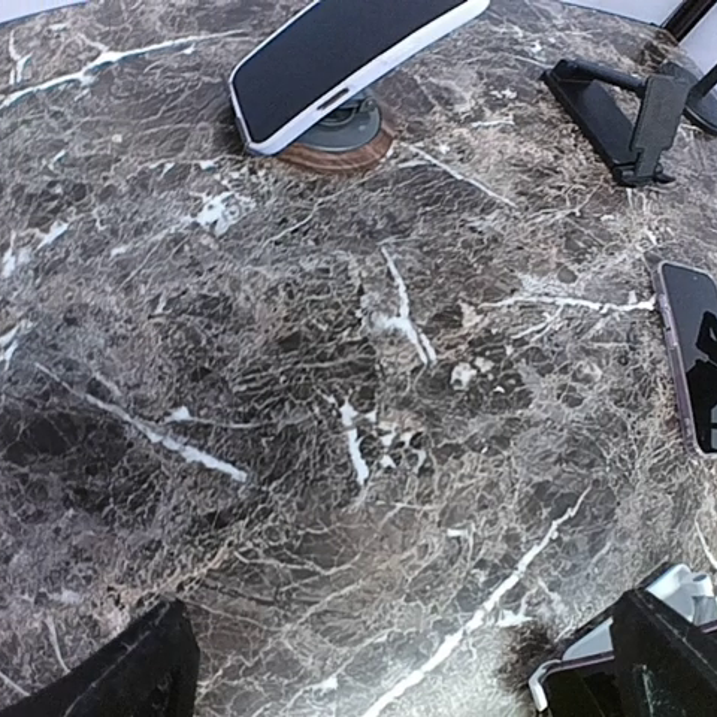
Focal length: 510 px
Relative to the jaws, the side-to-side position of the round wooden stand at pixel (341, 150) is 3.6 cm left.
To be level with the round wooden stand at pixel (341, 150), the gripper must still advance 25.0 cm.
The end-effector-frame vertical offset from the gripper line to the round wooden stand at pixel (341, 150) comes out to 8.5 cm up.
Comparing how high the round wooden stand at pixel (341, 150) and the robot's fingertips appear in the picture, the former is higher.
